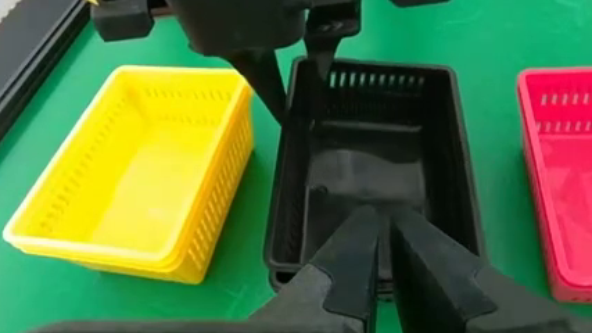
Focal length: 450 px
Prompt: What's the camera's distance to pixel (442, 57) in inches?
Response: Approx. 15.6 in

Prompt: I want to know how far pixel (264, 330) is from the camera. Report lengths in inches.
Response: Approx. 1.4 in

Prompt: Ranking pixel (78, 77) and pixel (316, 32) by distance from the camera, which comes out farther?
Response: Pixel (78, 77)

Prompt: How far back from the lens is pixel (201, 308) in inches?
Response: Approx. 12.0 in

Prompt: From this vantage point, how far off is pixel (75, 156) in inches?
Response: Approx. 12.8 in

